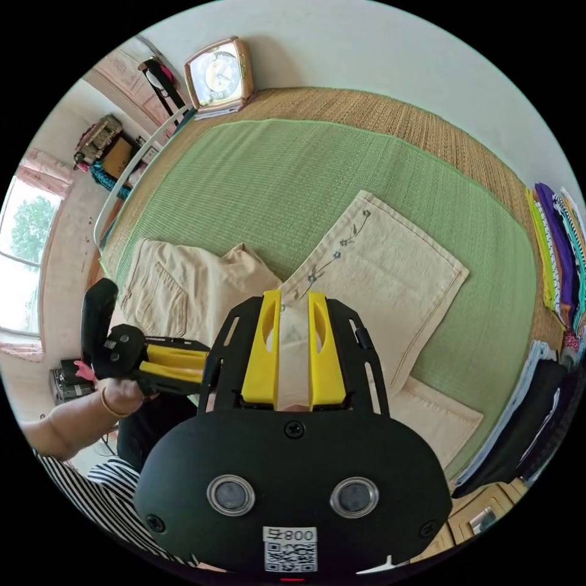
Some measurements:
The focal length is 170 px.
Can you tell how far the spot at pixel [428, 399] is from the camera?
0.188 metres
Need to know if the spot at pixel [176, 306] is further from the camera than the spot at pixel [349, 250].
yes
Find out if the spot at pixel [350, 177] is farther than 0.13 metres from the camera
yes
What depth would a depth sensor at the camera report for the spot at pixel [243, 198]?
0.296 metres
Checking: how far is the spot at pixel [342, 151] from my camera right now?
0.260 metres
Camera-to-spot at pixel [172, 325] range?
0.279 metres
